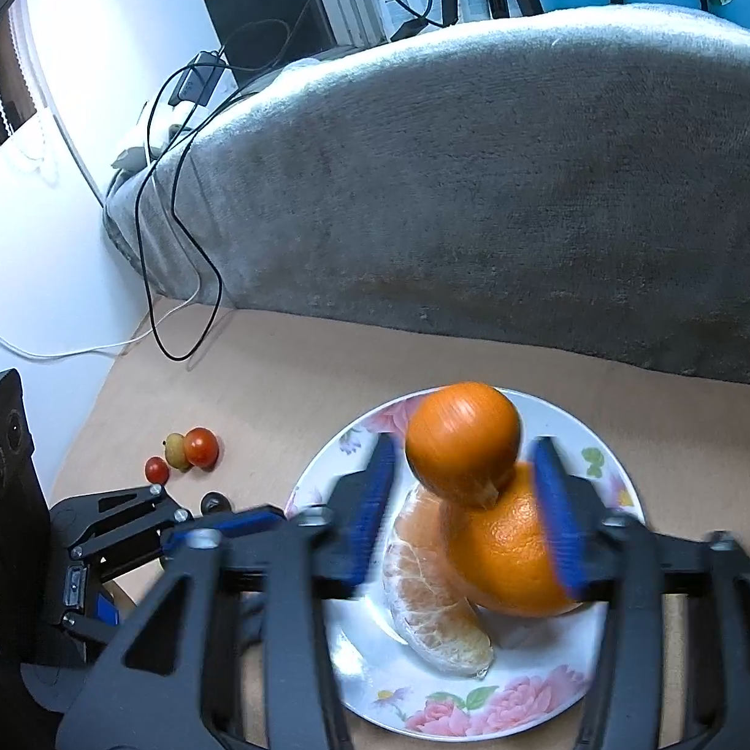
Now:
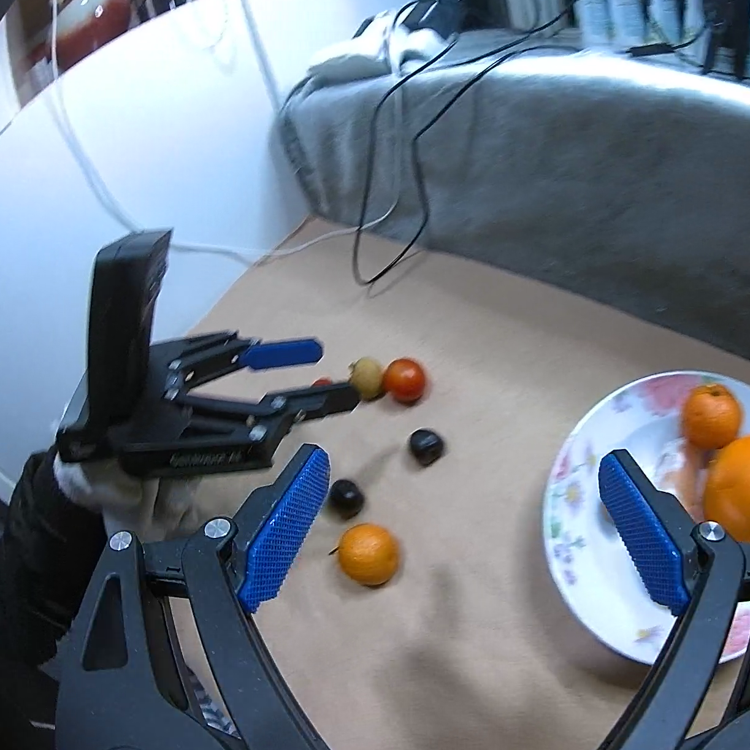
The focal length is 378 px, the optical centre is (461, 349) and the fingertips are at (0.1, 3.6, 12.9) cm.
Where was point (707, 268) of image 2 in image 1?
[429, 261]
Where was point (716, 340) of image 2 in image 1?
[494, 334]
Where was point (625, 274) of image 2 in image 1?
[369, 291]
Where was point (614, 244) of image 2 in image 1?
[341, 265]
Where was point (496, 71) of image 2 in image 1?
[198, 136]
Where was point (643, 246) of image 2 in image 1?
[362, 260]
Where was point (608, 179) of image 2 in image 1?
[300, 203]
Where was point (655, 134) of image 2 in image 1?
[308, 142]
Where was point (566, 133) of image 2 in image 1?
[252, 173]
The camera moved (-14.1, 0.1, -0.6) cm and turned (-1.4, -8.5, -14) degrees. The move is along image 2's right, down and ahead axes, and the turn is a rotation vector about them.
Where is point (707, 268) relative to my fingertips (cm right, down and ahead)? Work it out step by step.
In image 1: (429, 261)
Lens distortion: too large to triangulate
Depth ~ 21.4 cm
Right of the camera ~ 16.8 cm
Down from the camera ~ -5.5 cm
From the fingertips = (right, down, depth) - fingertips = (16.8, -5.5, 21.4) - (0.1, 3.6, 12.9) = (16.7, -9.1, 8.5) cm
Would the fingertips close on that exact spot? no
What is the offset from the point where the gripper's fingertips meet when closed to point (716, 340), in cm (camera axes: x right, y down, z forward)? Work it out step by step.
In image 1: (494, 334)
Lens distortion: too large to triangulate
Depth ~ 24.8 cm
Right of the camera ~ 20.1 cm
Down from the camera ~ -0.7 cm
From the fingertips = (right, down, depth) - fingertips = (20.1, -0.7, 24.8) - (0.1, 3.6, 12.9) = (20.0, -4.3, 11.9) cm
Would the fingertips close on that exact spot? no
